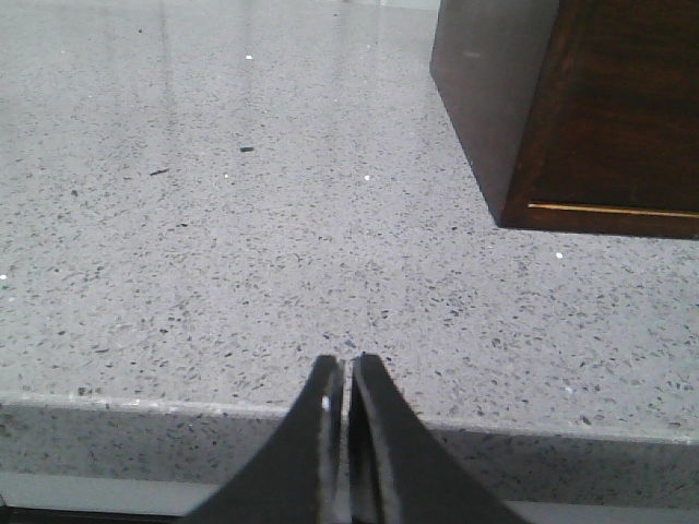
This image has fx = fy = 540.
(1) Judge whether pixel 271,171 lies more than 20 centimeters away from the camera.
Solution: Yes
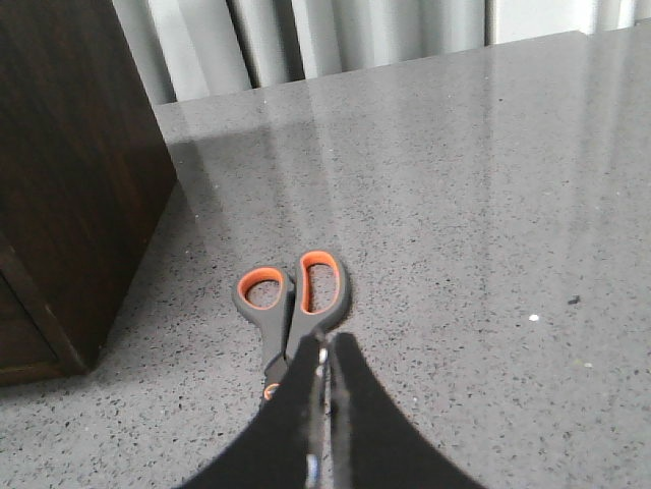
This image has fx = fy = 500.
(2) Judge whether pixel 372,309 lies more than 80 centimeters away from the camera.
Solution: No
